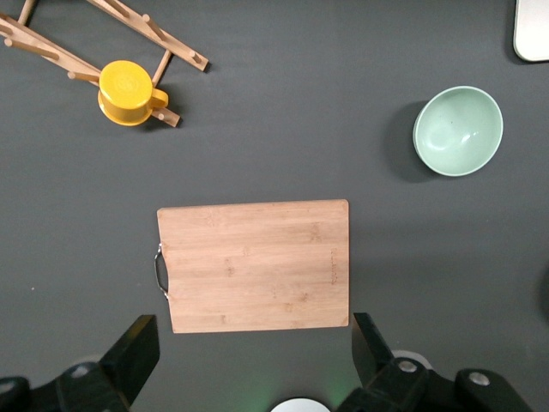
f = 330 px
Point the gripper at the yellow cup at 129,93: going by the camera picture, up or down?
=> up
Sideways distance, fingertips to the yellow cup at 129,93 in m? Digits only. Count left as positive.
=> 0.19
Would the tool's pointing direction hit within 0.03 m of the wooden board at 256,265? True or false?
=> False
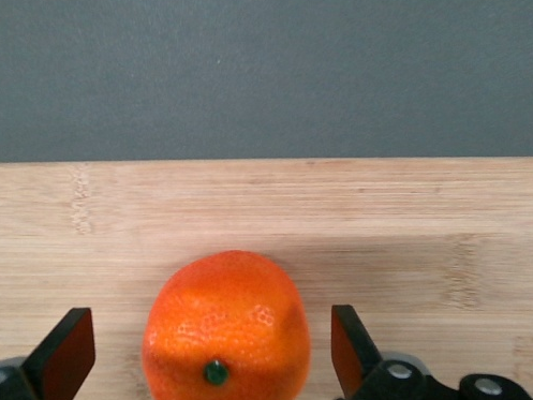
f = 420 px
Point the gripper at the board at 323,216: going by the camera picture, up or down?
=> up
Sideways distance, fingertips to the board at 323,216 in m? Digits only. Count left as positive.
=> -0.05
